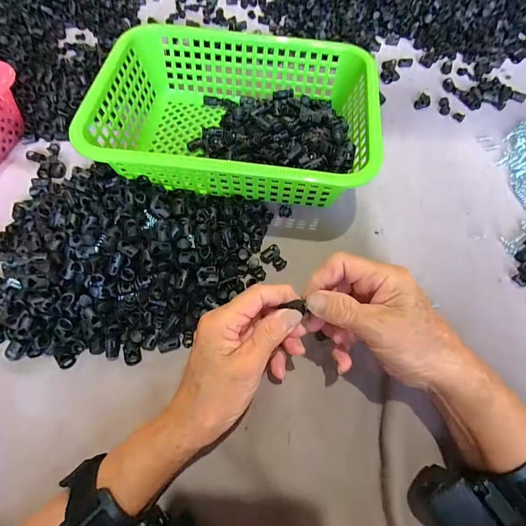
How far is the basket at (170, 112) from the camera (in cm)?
38.4
